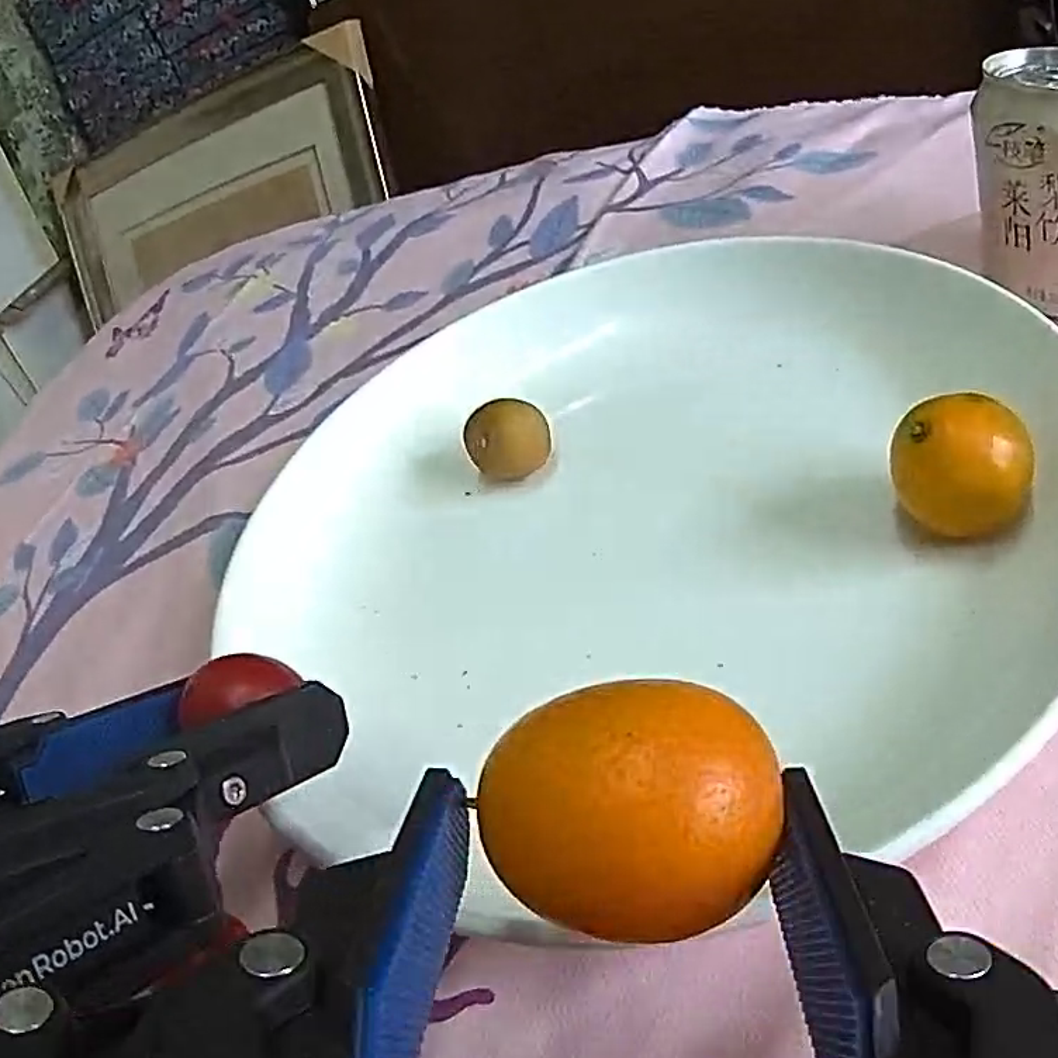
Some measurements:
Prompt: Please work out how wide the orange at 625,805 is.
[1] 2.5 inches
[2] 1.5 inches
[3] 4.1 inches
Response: 2

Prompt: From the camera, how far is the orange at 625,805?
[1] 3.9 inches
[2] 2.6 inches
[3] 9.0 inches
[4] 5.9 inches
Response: 1

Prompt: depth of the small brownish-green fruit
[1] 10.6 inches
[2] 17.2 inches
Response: 1

